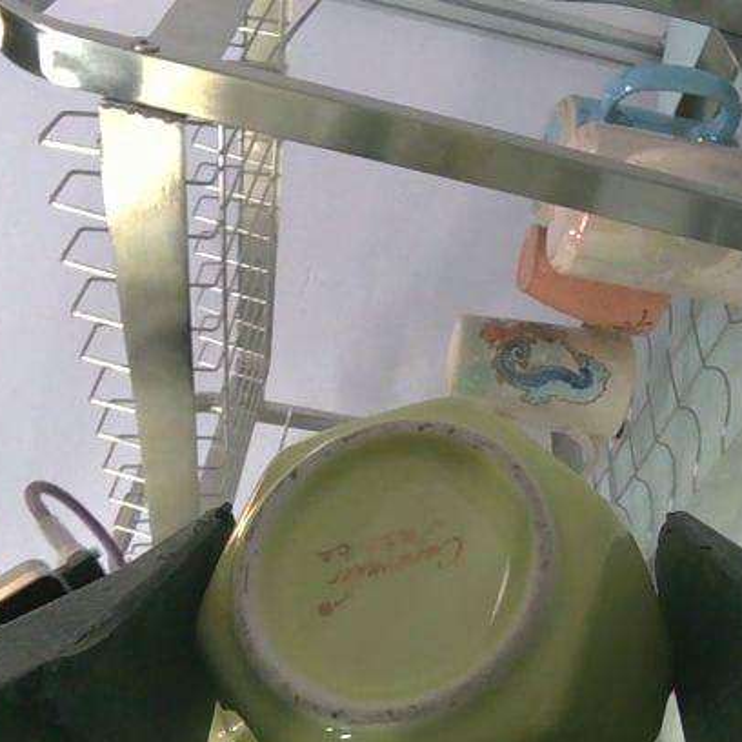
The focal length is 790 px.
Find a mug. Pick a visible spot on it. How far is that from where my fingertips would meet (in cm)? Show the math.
Where the fingertips would meet: pixel (450, 525), depth: about 14.9 cm
Mug: pixel (433, 635), depth: about 10.2 cm
Ahead = object depth - fingertip depth = 10.2 - 14.9 = -4.7 cm
Right of the fingertips: about -0.2 cm
Down from the fingertips: about 0.9 cm
Distance = sqrt(ahead^2 + right^2 + down^2) = sqrt((-4.7)^2 + (-0.2)^2 + 0.9^2) = 4.8 cm
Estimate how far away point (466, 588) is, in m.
0.104
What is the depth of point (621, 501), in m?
0.611
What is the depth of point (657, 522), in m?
0.530
